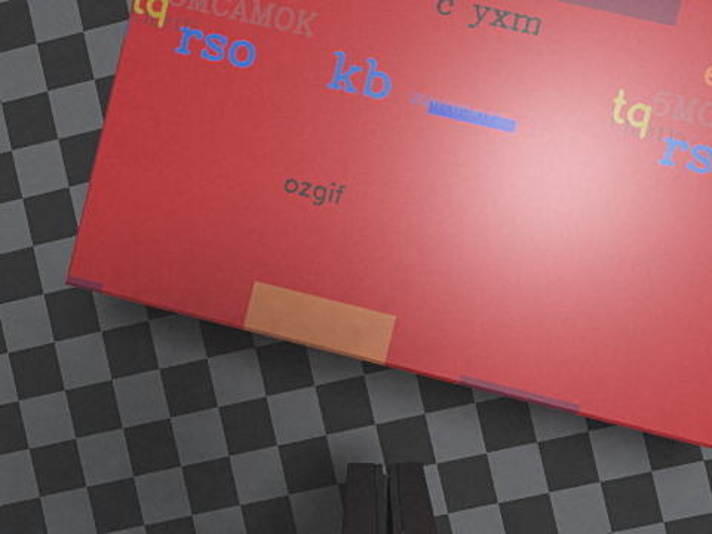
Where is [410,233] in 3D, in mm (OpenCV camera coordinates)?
(10, -6, 114)

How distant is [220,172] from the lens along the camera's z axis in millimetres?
116

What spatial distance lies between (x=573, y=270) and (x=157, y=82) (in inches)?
3.43

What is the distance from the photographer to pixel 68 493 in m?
0.16

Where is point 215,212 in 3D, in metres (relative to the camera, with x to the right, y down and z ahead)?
(-0.027, -0.010, 0.117)

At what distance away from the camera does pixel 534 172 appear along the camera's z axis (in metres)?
0.11

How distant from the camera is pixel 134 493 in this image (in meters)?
0.16

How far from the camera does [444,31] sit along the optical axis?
4.46 inches

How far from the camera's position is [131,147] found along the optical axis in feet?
0.39

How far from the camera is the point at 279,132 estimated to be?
4.55 inches

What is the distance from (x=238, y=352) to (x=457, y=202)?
0.251ft

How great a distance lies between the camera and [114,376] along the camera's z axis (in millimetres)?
162

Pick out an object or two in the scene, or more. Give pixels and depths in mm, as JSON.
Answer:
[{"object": "box", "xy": [499, 198], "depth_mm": 113}]

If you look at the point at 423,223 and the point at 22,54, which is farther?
the point at 22,54

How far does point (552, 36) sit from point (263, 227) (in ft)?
0.21

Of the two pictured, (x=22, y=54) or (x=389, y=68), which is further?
(x=22, y=54)

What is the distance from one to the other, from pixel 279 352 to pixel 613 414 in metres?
0.08
